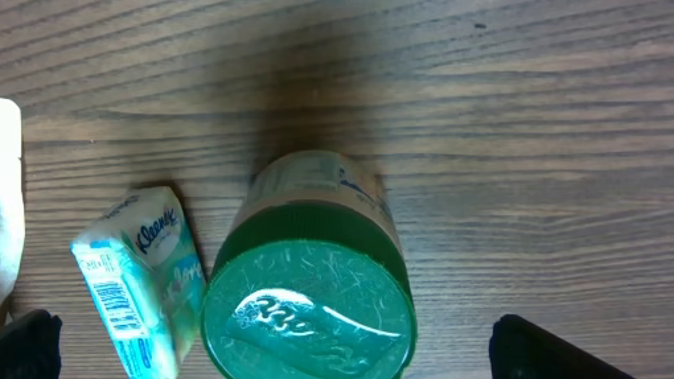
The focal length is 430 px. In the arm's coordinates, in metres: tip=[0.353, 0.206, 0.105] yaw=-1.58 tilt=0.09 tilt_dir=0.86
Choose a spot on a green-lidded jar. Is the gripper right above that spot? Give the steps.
Green-lidded jar: pixel (308, 317)
Going straight down, the gripper lands at: (292, 268)
Offset right in the image ≈ 0.004 m
Offset up in the image ≈ -0.016 m
Image right, in the arm's axes = (cos(yaw), sin(yaw)) = (cos(-1.58), sin(-1.58)) = (-0.009, -1.000)
Image up, in the arm's axes = (-sin(yaw), cos(yaw)) = (1.000, -0.009)
Move = offset right × image right + offset up × image up = 0.004 × (-0.009, -1.000) + (-0.016) × (1.000, -0.009) = (-0.016, -0.004) m
New position = tip + move = (0.353, 0.206) + (-0.016, -0.004) = (0.337, 0.202) m
Distance to move = √((-0.016)² + (-0.004)²) = 0.016 m
Lined up (within 0.02 m)? 0.016 < 0.02, so yes
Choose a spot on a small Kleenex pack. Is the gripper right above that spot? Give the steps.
Small Kleenex pack: pixel (135, 247)
Going straight down, the gripper lands at: (292, 268)
Offset right in the image ≈ -0.065 m
Offset up in the image ≈ -0.021 m (as if seen from straight overhead; perspective puts the point's pixel above the landing spot)
Image right, in the arm's axes = (cos(yaw), sin(yaw)) = (cos(-1.58), sin(-1.58)) = (-0.009, -1.000)
Image up, in the arm's axes = (-sin(yaw), cos(yaw)) = (1.000, -0.009)
Move = offset right × image right + offset up × image up = -0.065 × (-0.009, -1.000) + (-0.021) × (1.000, -0.009) = (-0.020, 0.065) m
New position = tip + move = (0.353, 0.206) + (-0.020, 0.065) = (0.333, 0.271) m
Distance to move = √((-0.020)² + 0.065²) = 0.068 m
Lined up (within 0.02 m)? 0.068 ≥ 0.02, so no
